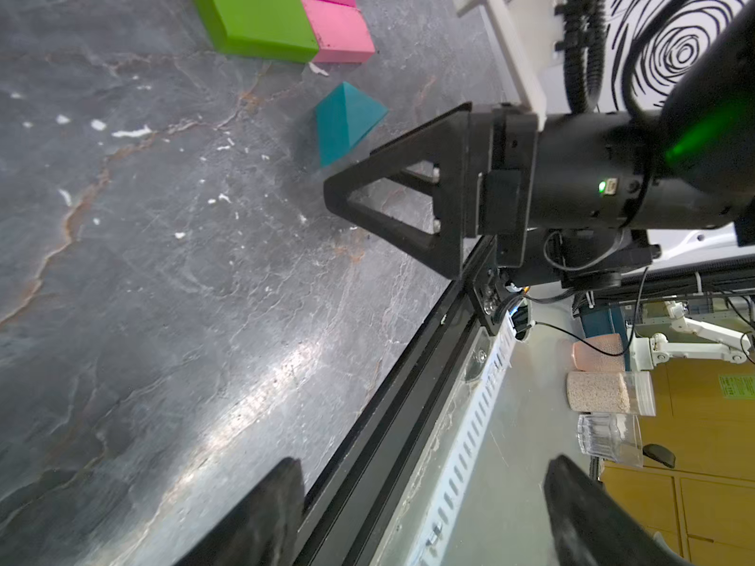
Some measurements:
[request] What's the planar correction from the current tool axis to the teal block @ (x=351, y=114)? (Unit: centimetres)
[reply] It's 4.4 centimetres left and 8.9 centimetres up.
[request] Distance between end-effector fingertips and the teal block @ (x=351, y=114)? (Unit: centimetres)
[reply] 18.7 centimetres, roughly.
